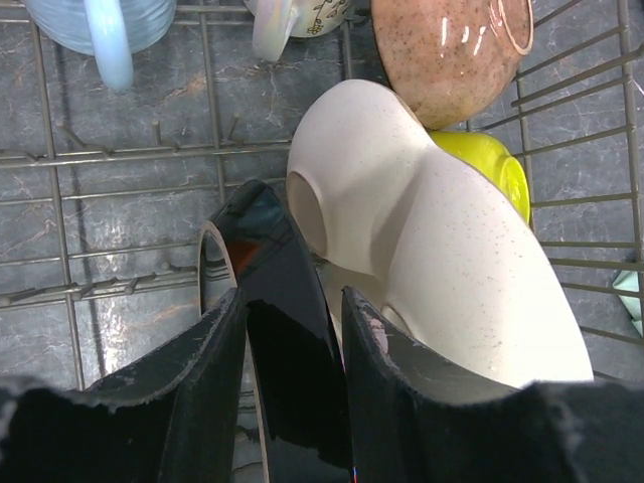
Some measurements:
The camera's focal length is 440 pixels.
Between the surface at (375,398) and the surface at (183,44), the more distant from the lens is the surface at (183,44).
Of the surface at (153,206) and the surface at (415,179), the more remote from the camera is the surface at (153,206).
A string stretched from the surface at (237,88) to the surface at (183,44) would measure 5.2 centimeters.
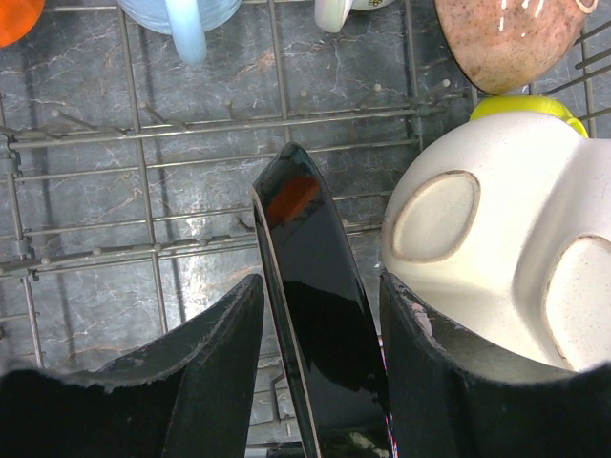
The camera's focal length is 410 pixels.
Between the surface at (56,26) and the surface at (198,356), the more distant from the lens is the surface at (56,26).
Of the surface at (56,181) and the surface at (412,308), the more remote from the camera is the surface at (56,181).
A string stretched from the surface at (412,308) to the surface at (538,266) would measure 13.1 centimeters.
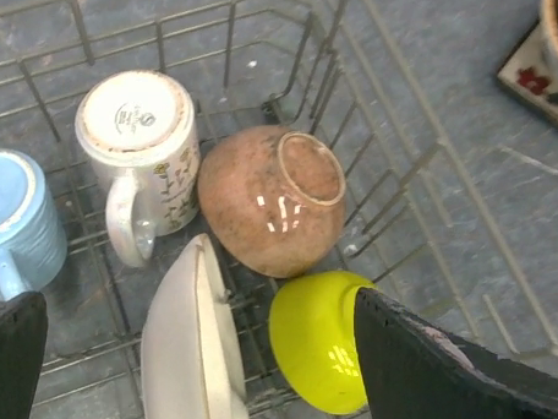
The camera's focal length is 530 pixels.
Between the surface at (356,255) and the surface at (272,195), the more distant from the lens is the surface at (356,255).
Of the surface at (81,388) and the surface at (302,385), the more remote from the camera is the surface at (81,388).
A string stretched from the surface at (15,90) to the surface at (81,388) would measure 31.6 centimeters.
